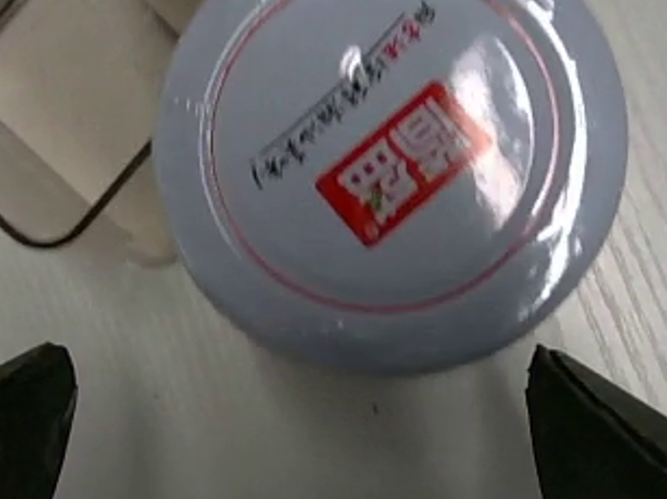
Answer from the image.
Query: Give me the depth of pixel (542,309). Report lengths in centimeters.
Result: 10.5 centimeters, roughly.
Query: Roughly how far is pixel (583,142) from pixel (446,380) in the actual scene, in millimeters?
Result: Estimated: 104 millimeters.
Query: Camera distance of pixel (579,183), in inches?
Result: Depth: 4.1 inches.
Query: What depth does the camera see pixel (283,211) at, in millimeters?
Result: 108 millimeters from the camera.
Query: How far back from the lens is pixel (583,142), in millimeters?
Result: I'd estimate 104 millimeters.
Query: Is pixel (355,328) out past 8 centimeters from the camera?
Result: Yep
